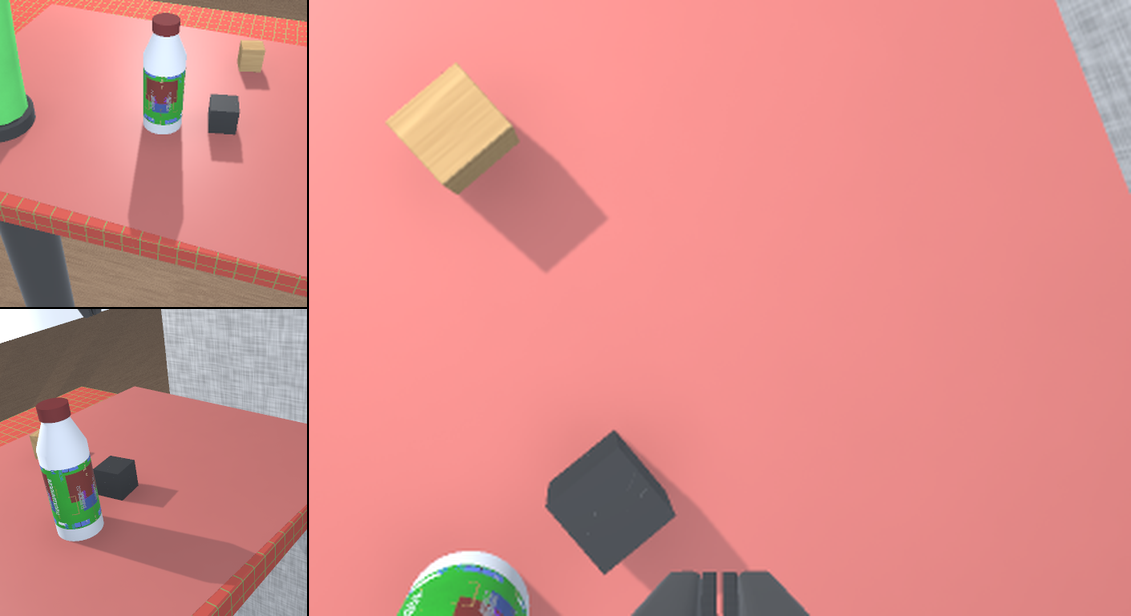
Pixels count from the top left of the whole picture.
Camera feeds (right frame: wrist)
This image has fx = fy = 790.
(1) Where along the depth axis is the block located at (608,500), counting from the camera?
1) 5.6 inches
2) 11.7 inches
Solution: 2
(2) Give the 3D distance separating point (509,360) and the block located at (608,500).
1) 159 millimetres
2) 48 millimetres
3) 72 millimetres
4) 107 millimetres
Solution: 3
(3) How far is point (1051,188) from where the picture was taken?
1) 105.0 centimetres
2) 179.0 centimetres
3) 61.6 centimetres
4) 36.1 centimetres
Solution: 4
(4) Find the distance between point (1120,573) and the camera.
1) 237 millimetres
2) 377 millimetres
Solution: 2
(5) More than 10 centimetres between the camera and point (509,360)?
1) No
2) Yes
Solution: 2
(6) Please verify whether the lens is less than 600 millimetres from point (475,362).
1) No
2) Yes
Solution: 2
